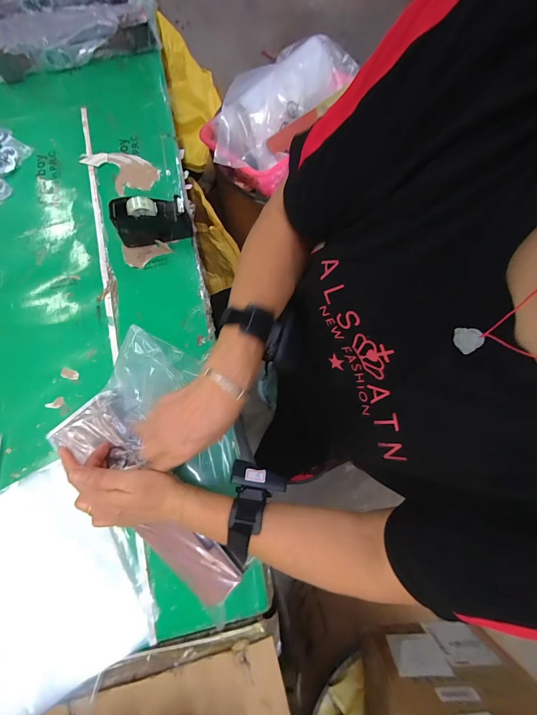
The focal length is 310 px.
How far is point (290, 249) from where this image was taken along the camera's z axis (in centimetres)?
33.2

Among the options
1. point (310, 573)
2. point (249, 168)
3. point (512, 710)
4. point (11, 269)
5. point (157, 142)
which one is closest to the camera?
point (310, 573)

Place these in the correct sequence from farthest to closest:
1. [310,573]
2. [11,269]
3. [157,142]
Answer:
[157,142], [11,269], [310,573]

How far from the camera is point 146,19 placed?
552mm

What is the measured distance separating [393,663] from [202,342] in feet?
1.830

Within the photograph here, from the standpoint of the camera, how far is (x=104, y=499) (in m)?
0.330

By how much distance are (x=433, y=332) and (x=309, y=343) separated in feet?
0.475

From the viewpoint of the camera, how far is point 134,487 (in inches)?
13.13

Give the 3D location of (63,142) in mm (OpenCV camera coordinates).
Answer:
(-362, -380, 538)

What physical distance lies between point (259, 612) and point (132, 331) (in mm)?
409

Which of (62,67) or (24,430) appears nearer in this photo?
(24,430)

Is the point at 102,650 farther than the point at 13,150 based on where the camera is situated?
No

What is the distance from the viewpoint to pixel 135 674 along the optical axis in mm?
387

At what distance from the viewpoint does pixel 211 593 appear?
1.219ft

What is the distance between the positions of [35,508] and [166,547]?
0.674 feet

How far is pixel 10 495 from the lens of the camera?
0.426 m

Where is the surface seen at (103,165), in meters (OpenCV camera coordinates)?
(-0.289, -0.337, 0.536)

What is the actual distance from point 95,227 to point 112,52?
1.147 ft

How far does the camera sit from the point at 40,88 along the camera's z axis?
56.2 centimetres

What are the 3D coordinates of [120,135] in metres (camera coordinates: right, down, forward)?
(-0.269, -0.403, 0.555)

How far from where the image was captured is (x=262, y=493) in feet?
1.211

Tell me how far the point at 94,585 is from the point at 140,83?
839mm

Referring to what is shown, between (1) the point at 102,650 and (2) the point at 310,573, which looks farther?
(1) the point at 102,650
